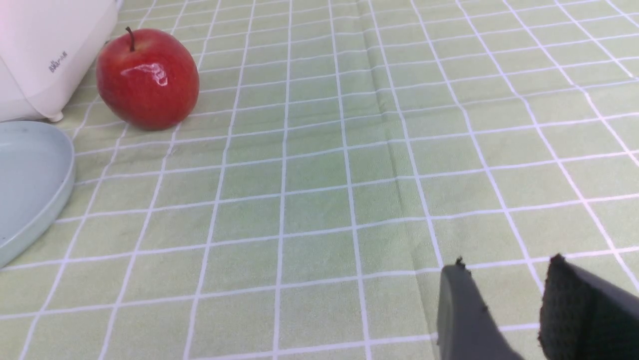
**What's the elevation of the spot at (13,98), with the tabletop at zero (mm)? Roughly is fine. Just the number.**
46

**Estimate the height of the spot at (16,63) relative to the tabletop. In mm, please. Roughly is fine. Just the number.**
74

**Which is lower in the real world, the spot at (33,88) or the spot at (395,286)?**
spot at (395,286)

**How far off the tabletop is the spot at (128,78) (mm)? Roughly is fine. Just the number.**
58

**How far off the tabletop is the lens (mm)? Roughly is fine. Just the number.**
221

